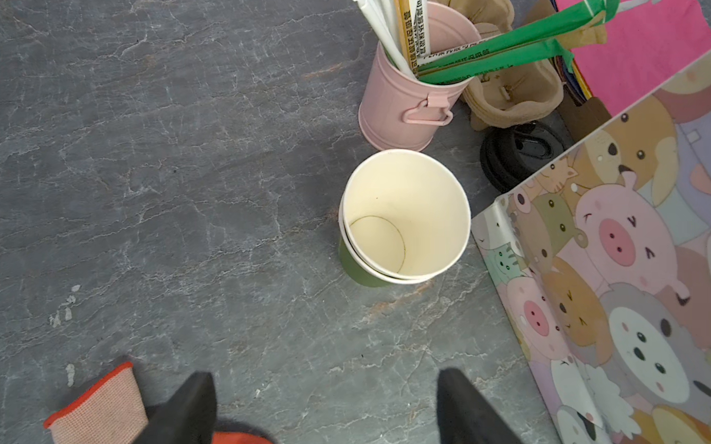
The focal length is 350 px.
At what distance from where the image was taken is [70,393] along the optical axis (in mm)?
278

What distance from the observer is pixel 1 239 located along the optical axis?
11.73 inches

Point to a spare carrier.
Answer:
(509, 99)

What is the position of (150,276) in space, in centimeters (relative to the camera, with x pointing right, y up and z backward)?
(-19.6, -4.8, -31.5)

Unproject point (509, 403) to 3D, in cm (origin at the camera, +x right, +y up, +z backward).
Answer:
(13.7, -15.3, -34.4)

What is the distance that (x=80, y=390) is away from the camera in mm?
280

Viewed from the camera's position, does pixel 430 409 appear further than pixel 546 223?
Yes

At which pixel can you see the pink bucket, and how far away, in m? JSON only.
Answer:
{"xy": [406, 105], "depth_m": 0.321}

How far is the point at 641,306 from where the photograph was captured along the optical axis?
0.229 metres

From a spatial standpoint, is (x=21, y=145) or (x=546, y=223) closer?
(x=546, y=223)

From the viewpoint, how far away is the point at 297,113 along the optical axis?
0.393m

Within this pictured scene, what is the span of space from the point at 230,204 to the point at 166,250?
0.074 m

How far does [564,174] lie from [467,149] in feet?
0.562

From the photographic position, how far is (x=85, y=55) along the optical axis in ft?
1.205

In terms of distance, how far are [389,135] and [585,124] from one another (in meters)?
0.237

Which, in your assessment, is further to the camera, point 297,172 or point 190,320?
point 297,172

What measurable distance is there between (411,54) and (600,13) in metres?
0.129

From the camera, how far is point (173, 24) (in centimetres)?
40.1

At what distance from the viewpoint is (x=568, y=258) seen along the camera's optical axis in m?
0.273
